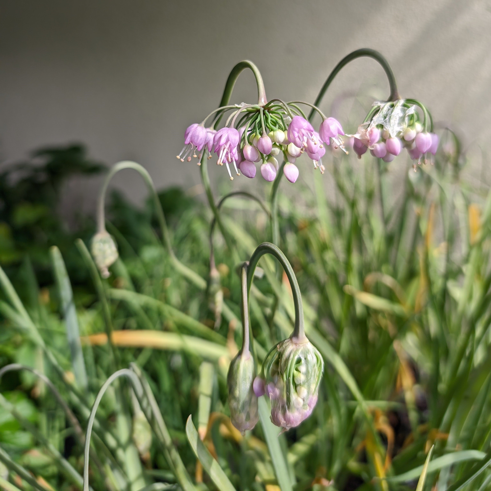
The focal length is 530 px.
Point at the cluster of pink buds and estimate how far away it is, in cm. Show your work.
Location: (263, 139)
Edges: (184, 142), (343, 133)
Span in pixels = sqrt((343 - 184)^2 + (142 - 133)^2) = 159 px
Physical span: about 4.4 cm
Depth = focal length * physical span / span in pixels = 530 * 4.4 / 159 = 14.7 cm
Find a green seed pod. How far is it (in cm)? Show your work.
Location: (293, 380)
Edges: (286, 429), (295, 338)
Span in pixels = sqrt((295 - 286)^2 + (429 - 338)^2) = 91 px
Physical span: about 2.4 cm
Depth = focal length * physical span / span in pixels = 530 * 2.4 / 91 = 14.0 cm
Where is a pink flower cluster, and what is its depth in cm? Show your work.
Location: (395, 143)
Edges: (353, 142), (437, 144)
Span in pixels = sqrt((437 - 353)^2 + (144 - 142)^2) = 84 px
Physical span: about 2.5 cm
Depth = focal length * physical span / span in pixels = 530 * 2.5 / 84 = 15.8 cm
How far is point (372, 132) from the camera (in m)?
0.153
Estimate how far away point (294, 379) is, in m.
0.139
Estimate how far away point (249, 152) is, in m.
0.141
